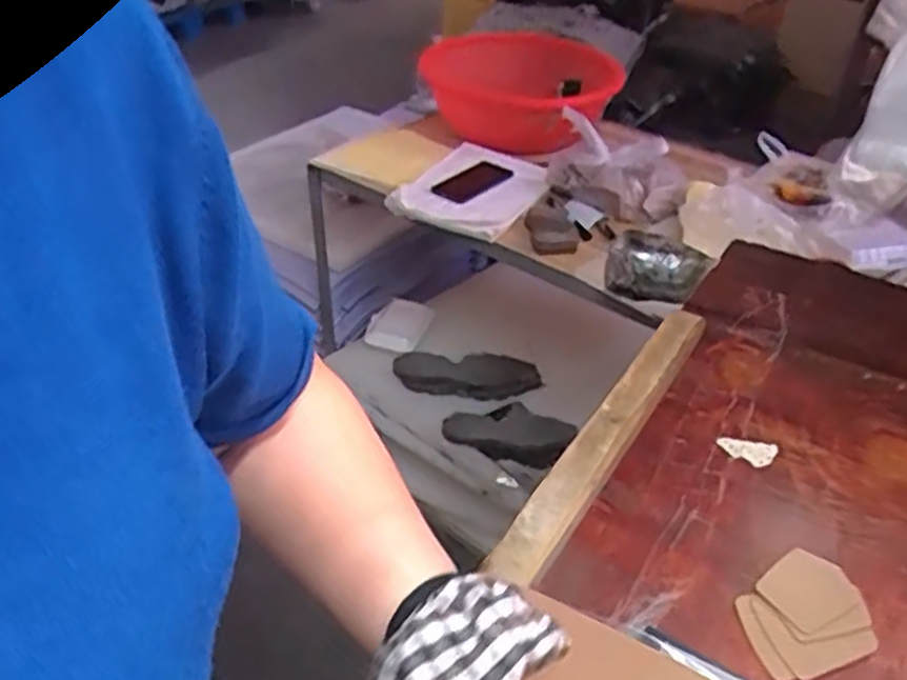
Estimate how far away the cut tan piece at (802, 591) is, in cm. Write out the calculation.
Opposite edges: (779, 559), (838, 618)
Real size ≈ 5.5 cm
Size in pixels = √((838 - 779)² + (618 - 559)²) = 83 px
Focal length ≈ 790 px
Depth = focal length × real size / size in pixels = 790 × 5.5 / 83 = 52.3 cm
